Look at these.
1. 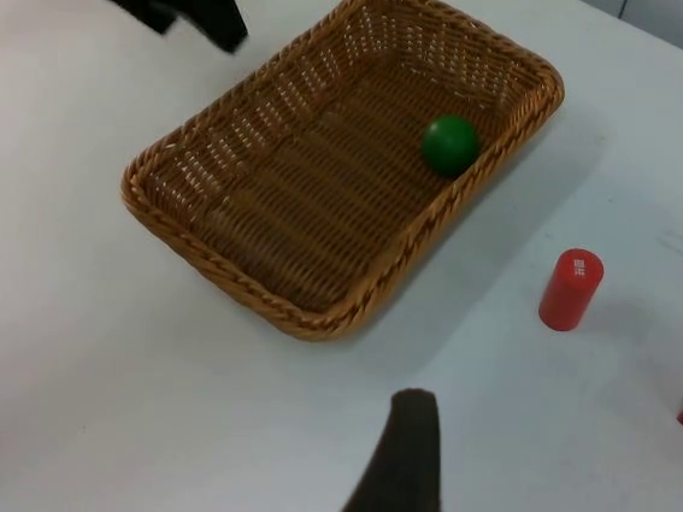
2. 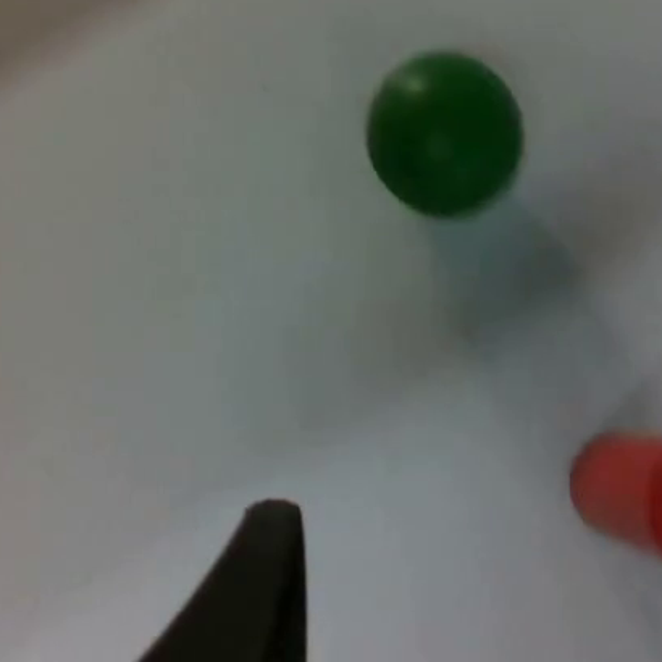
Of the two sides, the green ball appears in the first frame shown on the right.
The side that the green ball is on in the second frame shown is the right.
